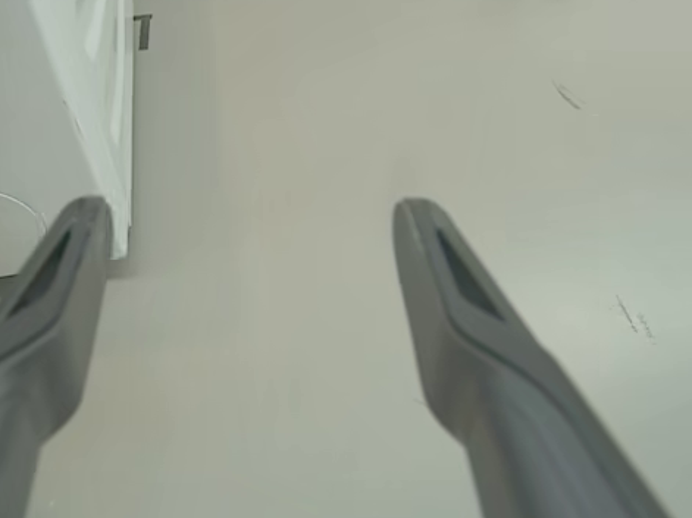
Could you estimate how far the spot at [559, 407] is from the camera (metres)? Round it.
roughly 0.08 metres
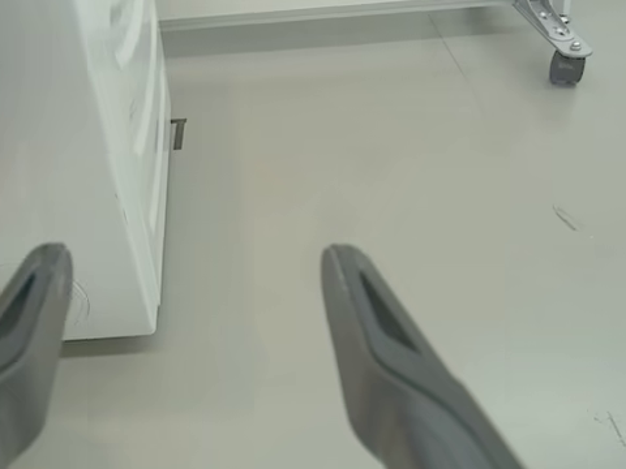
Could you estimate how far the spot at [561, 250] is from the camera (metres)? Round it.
roughly 0.70 metres
